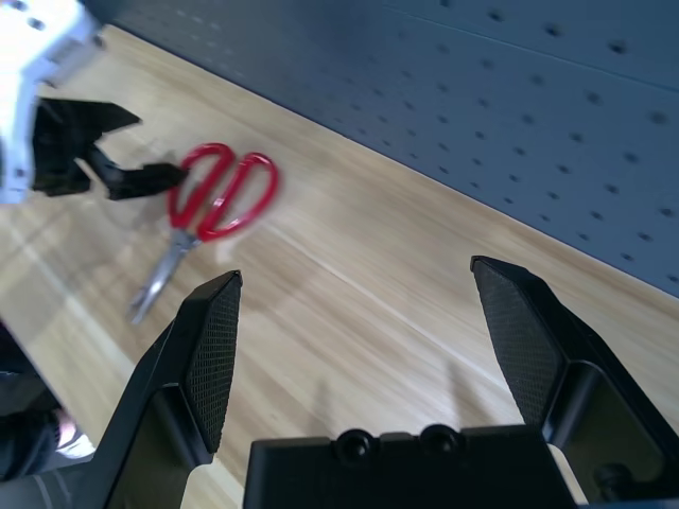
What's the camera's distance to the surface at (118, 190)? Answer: 338 mm
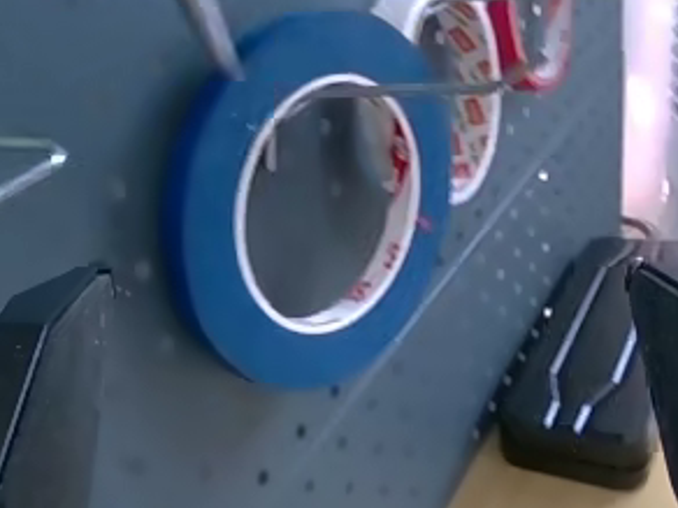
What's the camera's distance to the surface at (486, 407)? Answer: 558 mm
